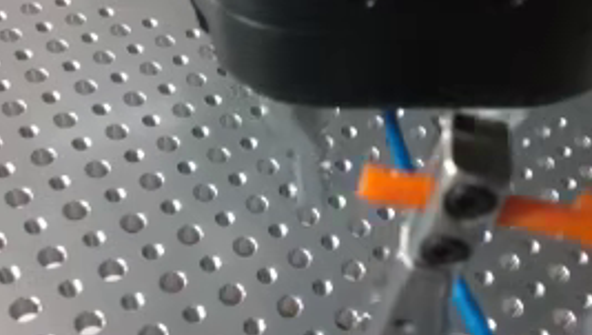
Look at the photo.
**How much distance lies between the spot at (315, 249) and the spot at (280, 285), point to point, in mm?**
Just about 20 mm.

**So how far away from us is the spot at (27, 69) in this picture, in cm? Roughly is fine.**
Somewhere near 29 cm.

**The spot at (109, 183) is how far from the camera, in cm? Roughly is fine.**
Maybe 25 cm.

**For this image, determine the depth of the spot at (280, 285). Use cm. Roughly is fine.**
The depth is 24 cm.

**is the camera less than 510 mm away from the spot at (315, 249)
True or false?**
True.

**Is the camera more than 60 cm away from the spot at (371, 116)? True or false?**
False.

